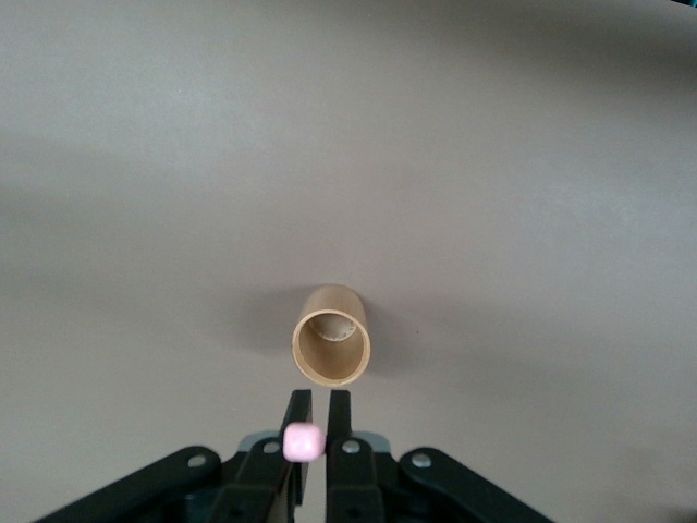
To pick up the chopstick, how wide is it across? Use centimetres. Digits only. 1.2
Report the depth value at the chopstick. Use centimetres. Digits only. 11.8
